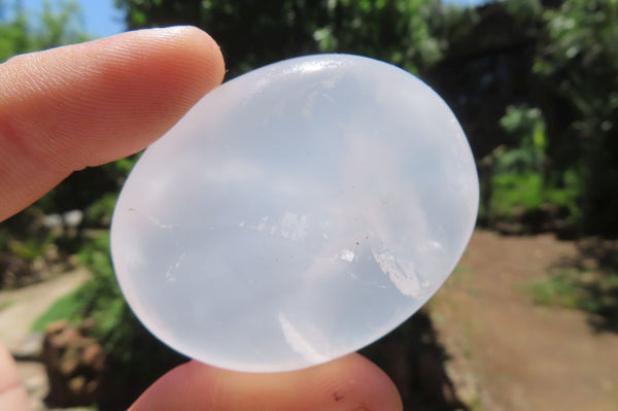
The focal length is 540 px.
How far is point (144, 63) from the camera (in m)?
0.074
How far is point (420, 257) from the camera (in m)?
0.071
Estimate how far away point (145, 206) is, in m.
0.072
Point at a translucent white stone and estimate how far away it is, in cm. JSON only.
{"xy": [297, 215], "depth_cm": 7.0}
